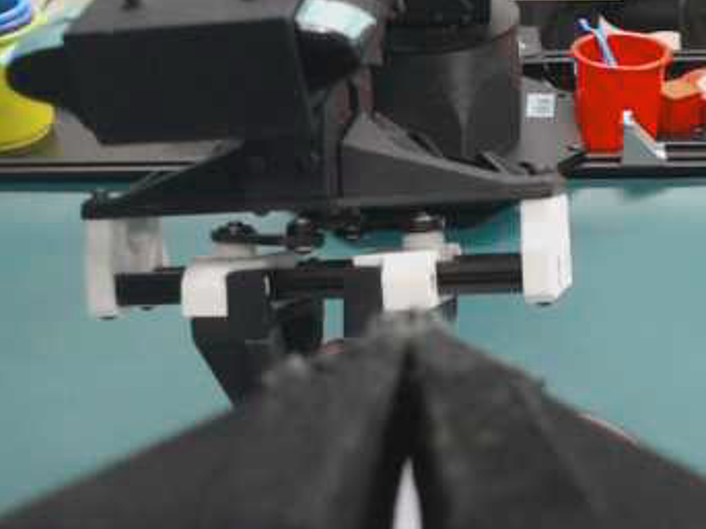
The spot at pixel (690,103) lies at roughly 86 centimetres from the camera.
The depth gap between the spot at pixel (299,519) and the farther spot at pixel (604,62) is 80 centimetres.
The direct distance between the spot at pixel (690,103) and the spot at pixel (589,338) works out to 27 centimetres.
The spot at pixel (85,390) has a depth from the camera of 64 centimetres.
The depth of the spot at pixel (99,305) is 42 centimetres.
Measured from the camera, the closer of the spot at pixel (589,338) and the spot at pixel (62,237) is the spot at pixel (589,338).
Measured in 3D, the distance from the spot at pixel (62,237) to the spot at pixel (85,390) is 15 centimetres.
